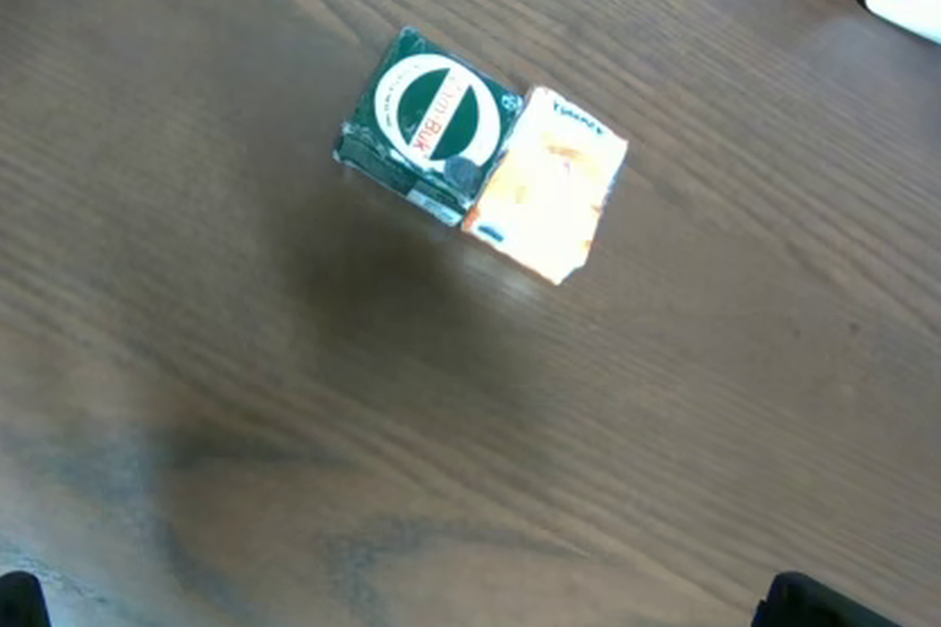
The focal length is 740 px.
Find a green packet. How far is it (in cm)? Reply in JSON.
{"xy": [428, 127], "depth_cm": 30.6}
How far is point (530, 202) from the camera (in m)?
0.31
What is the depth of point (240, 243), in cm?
29.6
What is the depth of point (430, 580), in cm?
28.6
